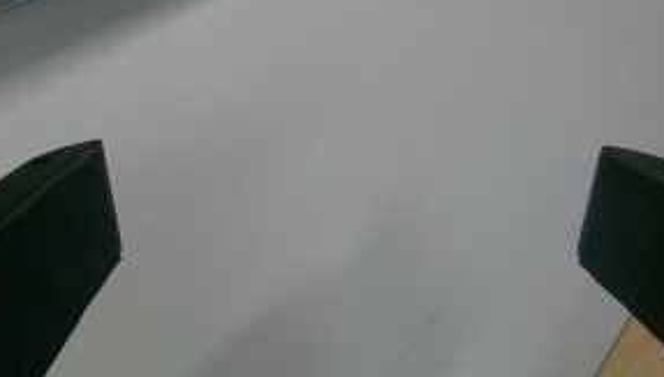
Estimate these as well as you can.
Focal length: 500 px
The camera is separated from point (281, 107) by 197 millimeters.
The camera is separated from point (311, 188) by 178 millimeters.
The camera is separated from point (86, 93) by 191 millimeters.
The camera is separated from point (267, 223) by 168 millimeters.
The camera is separated from point (369, 271) by 162 millimeters.
The camera is separated from point (121, 100) by 191 millimeters.
Point (459, 132) is at a depth of 200 millimeters.
